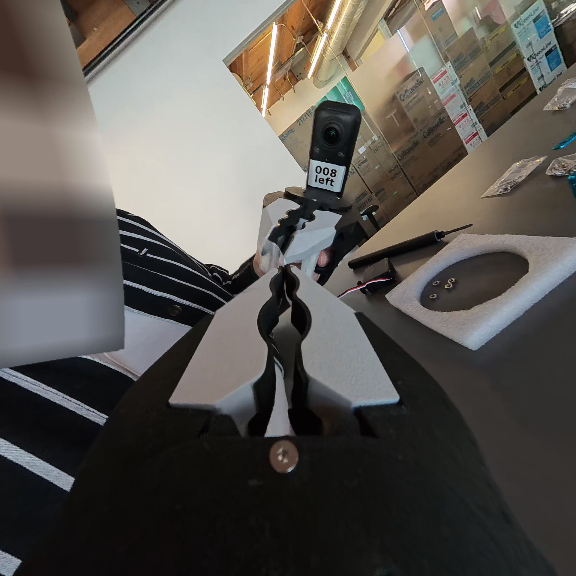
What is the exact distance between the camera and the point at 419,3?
2259 millimetres

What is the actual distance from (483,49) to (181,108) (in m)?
3.011

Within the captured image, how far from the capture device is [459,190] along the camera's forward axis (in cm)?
40.1

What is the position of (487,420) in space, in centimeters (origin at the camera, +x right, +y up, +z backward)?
(12.2, -8.1, -14.8)

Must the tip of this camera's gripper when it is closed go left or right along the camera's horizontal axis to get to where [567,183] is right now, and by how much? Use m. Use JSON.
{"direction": "right", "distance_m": 0.293}

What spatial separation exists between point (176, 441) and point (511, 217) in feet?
1.205

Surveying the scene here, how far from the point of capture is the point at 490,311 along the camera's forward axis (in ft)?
0.613

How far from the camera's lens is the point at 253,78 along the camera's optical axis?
4.082m

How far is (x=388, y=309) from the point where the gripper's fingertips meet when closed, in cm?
19.0

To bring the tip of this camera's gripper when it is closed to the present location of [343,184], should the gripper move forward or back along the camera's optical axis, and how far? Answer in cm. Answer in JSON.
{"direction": "forward", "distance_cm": 11.6}

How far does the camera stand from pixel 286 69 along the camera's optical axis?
437.1 cm

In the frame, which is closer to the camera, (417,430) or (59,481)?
(417,430)

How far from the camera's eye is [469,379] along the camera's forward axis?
0.172m

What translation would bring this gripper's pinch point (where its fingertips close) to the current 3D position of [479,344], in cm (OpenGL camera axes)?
(14.6, -5.6, -2.9)

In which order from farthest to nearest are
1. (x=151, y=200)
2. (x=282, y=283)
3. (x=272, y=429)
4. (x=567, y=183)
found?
1. (x=151, y=200)
2. (x=567, y=183)
3. (x=272, y=429)
4. (x=282, y=283)

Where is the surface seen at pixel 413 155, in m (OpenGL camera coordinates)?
(1.333, 1.403, -2.565)

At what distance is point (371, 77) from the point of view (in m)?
2.343

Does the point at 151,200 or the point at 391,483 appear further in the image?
the point at 151,200

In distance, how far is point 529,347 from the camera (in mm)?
163

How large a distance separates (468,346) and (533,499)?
0.306 feet

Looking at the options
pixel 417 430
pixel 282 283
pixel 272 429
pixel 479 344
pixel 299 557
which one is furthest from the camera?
pixel 272 429

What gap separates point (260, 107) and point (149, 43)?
290.5 cm

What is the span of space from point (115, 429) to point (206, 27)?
2948 mm

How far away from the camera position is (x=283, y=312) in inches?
20.09

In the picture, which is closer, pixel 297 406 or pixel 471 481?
pixel 471 481

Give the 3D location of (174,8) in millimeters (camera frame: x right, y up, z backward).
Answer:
(-899, 2208, -1909)

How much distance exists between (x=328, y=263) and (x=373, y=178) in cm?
272.1
